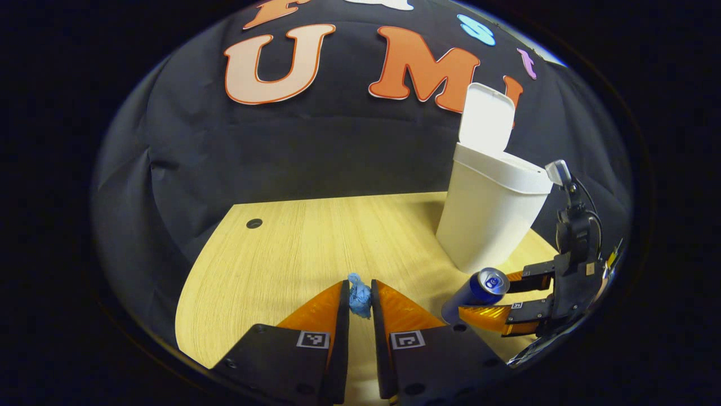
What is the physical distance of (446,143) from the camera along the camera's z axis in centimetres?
54.4

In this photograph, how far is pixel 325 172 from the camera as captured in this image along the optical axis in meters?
0.542

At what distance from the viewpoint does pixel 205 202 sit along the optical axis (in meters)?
0.446

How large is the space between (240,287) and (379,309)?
0.369 m

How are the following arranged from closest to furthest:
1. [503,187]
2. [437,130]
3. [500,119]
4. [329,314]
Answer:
[329,314] → [503,187] → [500,119] → [437,130]

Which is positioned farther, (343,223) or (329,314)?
(343,223)

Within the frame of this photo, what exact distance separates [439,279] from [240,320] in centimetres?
44.1

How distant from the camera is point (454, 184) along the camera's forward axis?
372mm

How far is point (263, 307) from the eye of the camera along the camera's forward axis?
0.886ft

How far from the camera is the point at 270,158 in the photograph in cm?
46.2

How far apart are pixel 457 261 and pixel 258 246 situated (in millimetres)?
514

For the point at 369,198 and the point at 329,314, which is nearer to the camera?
the point at 329,314

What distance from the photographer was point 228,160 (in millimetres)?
421

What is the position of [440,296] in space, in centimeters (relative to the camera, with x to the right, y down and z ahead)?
(17.1, 21.6, 31.7)

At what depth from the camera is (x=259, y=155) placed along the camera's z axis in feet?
1.463

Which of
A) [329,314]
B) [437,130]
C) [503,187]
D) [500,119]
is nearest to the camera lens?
[329,314]

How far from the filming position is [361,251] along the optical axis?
1.439ft

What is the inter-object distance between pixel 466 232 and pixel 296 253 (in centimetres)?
40.5

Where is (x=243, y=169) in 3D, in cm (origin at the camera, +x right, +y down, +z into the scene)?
(-35.8, -13.3, 45.8)

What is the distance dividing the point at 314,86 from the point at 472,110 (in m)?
0.400

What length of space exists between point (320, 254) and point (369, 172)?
1.080ft

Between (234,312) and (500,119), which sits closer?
(234,312)

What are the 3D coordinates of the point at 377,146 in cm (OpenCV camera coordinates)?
(5.1, -21.0, 51.9)
